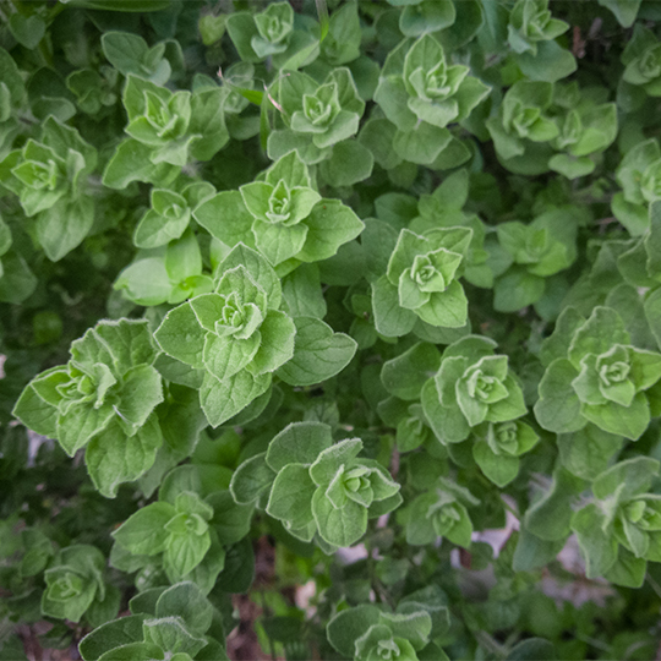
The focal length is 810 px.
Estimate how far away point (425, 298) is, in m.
0.190
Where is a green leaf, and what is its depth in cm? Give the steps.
Position in the image: (121, 455)
Edges: (92, 478), (159, 427)
Span in pixels = √((159 − 92)² + (478 − 427)²) = 84 px
Actual span ≈ 1.9 cm
Depth = focal length × actual span ÷ span in pixels = 810 × 1.9 ÷ 84 = 18.3 cm
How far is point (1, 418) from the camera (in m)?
0.219
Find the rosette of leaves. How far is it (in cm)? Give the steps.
Position in the image: (231, 337)
Edges: (209, 422), (255, 253)
Span in pixels = √((255 − 209)² + (422 − 253)²) = 175 px
Actual span ≈ 3.7 cm
Depth = focal length × actual span ÷ span in pixels = 810 × 3.7 ÷ 175 = 17.1 cm
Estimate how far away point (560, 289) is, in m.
0.237
